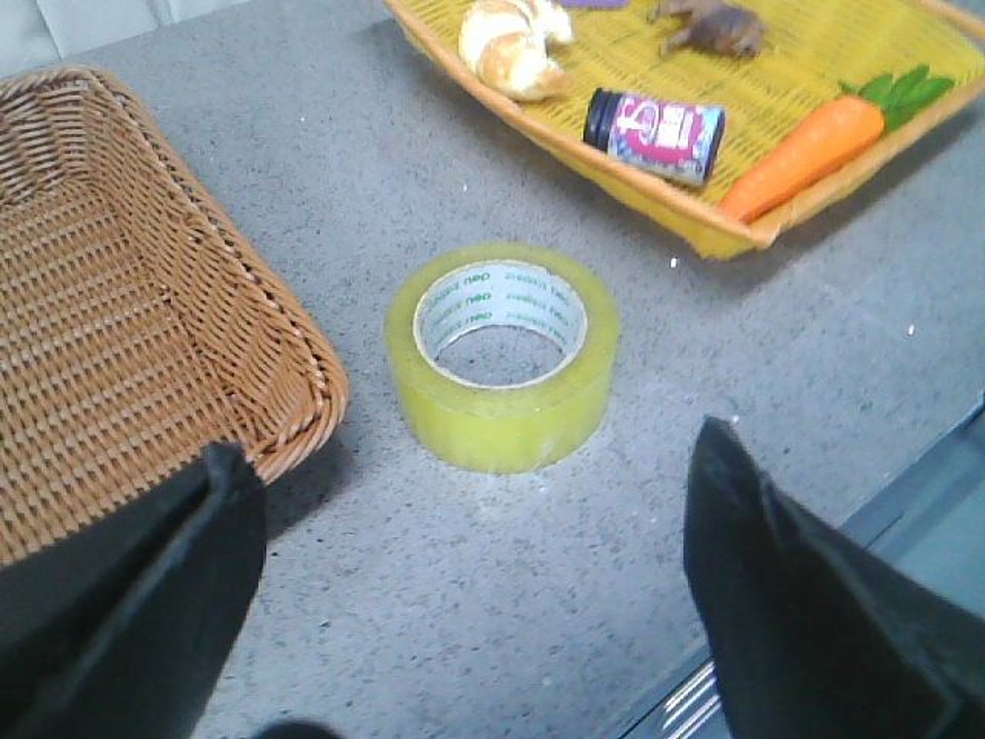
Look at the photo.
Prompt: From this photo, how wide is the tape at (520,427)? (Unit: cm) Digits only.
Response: 10.1

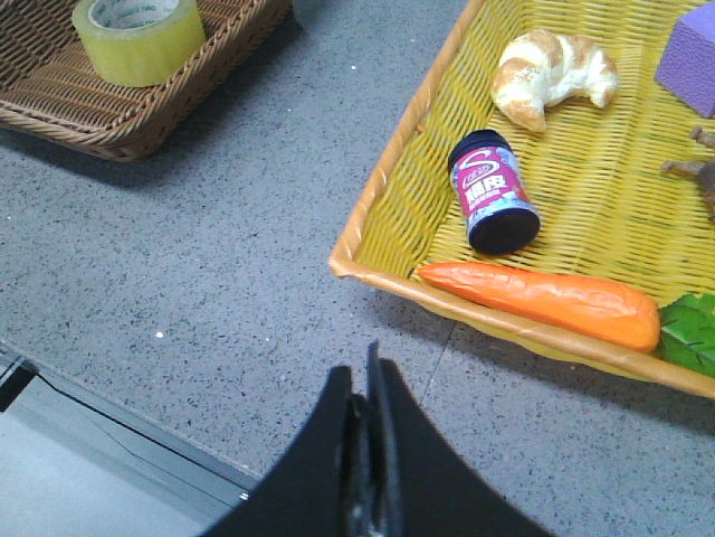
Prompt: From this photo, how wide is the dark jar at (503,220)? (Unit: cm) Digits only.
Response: 4.2

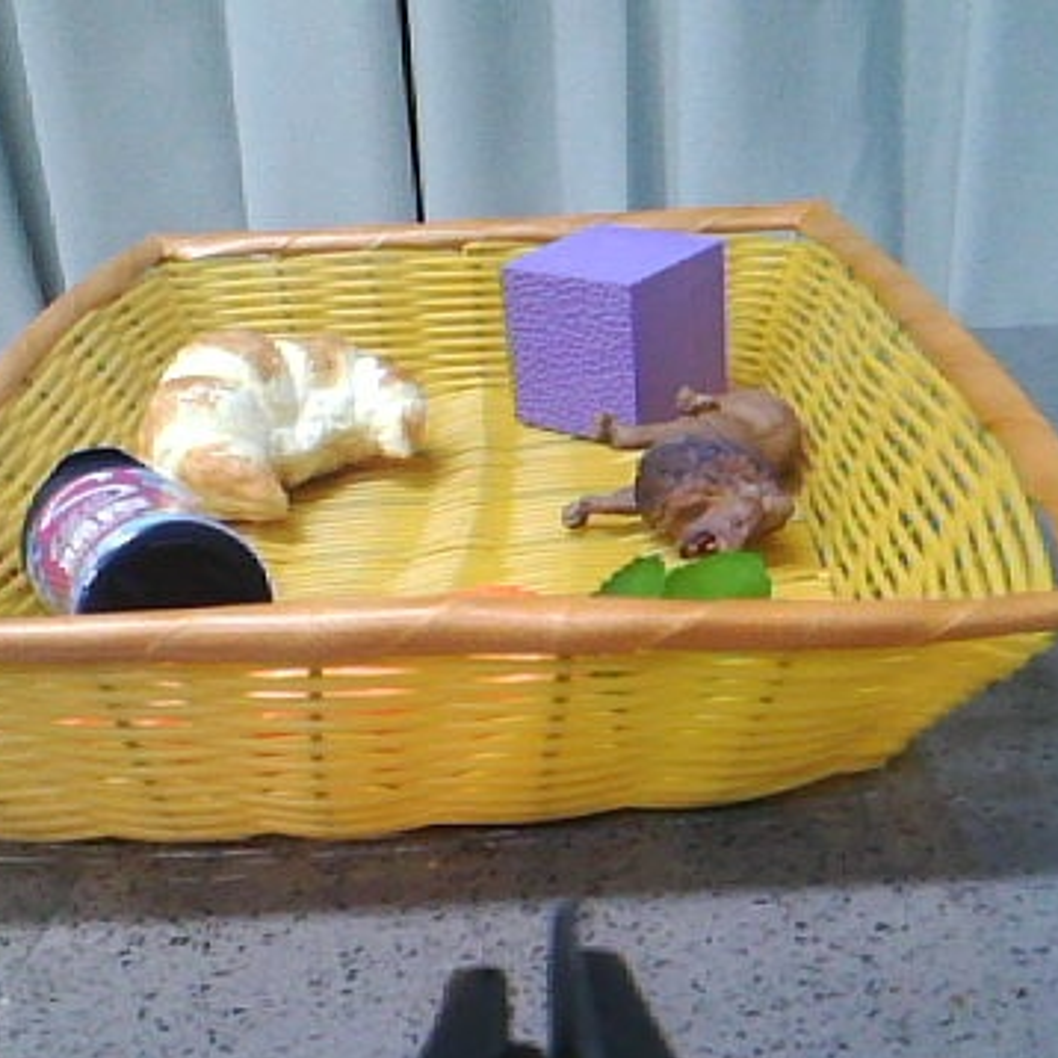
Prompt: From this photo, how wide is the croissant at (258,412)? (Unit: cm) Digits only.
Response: 9.3

